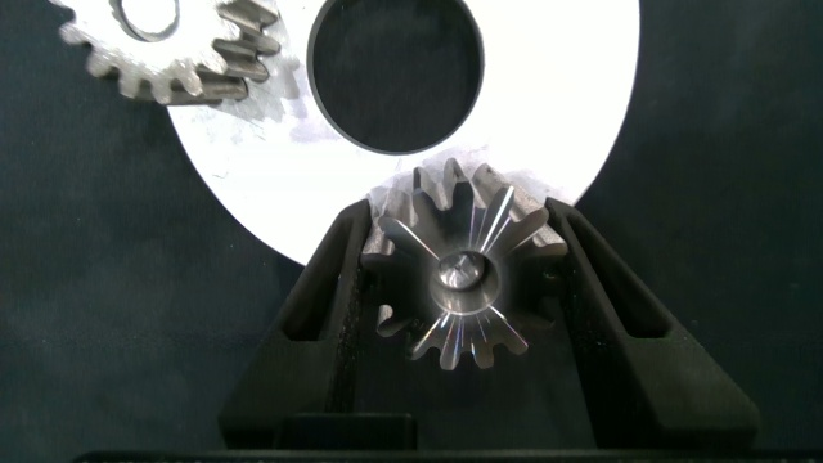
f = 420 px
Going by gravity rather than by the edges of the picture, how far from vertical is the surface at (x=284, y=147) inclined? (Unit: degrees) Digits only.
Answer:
88
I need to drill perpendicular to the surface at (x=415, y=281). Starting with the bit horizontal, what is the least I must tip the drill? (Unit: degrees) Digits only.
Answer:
81
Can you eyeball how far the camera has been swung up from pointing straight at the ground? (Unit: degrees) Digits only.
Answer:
18
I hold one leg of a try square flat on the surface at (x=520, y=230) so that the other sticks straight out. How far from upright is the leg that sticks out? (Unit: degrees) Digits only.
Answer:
13
